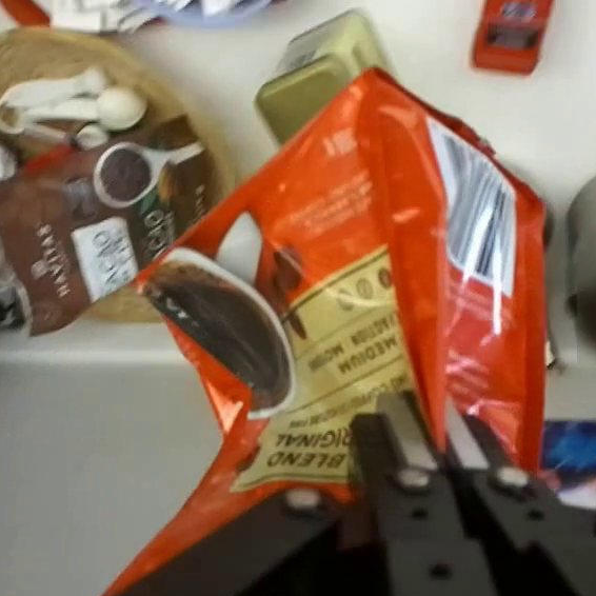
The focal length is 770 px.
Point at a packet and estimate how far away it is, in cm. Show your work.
Position in the image: (93, 213)
Opposite edges: (7, 260), (210, 190)
Apparent size = sqrt((210 - 7)**2 + (260 - 190)**2) = 215 px
Physical size ~ 17.3 cm
Distance from the camera = focal length * physical size / apparent size = 770 * 17.3 / 215 = 62.0 cm
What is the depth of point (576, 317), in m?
0.518
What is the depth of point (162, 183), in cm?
62.3
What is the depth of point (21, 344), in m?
0.814
